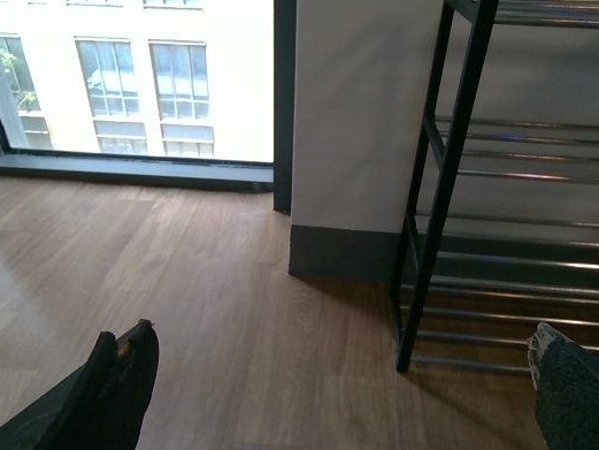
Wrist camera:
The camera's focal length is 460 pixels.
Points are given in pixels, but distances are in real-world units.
Estimate the distance that separates pixel (290, 364) and pixel (148, 318). Roughly is fine.

Approx. 27 centimeters

Say the depth of pixel (431, 405). Roughly is fine.

Approx. 67 centimeters

For this image, determine the depth of pixel (105, 437). Roughly is fine.

Approx. 8 centimeters

Give the depth of pixel (216, 151) relative to the camera. Roughly is fine.

Approx. 138 centimeters

nearer the camera? pixel (112, 222) or pixel (148, 318)

Pixel (148, 318)

Measure pixel (105, 437) to pixel (112, 222), straight line. Roughly is fine.

Approx. 110 centimeters

Let me know the depth of pixel (268, 309). Roughly is fine.

Approx. 83 centimeters

